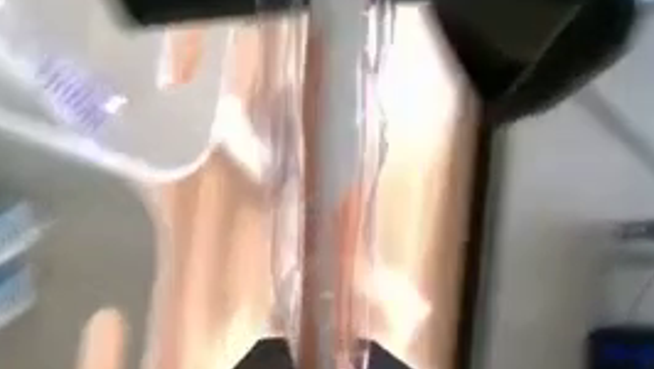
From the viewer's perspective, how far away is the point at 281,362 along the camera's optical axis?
0.10 metres

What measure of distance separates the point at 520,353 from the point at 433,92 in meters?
2.06

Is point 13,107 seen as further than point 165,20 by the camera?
Yes

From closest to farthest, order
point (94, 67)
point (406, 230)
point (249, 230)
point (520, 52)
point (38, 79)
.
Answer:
point (520, 52) → point (38, 79) → point (94, 67) → point (249, 230) → point (406, 230)

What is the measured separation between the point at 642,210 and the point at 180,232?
3185 millimetres

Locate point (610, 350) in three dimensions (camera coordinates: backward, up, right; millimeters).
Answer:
(-2779, -566, 957)

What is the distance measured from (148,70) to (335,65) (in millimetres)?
205

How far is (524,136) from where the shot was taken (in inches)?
99.94

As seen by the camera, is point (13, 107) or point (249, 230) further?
point (249, 230)

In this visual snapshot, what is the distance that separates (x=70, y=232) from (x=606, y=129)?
2992 millimetres

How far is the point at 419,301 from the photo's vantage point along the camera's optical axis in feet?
1.64

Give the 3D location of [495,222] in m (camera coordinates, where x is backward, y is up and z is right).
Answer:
(-0.553, -0.026, 0.112)

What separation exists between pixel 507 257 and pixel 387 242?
6.602 feet

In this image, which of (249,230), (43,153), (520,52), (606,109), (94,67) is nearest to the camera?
(520,52)

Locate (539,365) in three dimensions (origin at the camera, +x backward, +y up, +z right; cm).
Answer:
(-253.9, -56.6, 65.9)

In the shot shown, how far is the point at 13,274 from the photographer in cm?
25.7

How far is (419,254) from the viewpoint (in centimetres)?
50.2

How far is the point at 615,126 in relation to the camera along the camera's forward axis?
3095mm

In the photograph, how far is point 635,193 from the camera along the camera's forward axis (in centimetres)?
320.8

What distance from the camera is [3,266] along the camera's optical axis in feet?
0.83

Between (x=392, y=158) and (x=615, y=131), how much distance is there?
2.81 m

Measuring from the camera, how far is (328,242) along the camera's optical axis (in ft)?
0.31

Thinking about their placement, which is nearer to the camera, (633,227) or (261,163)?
(261,163)
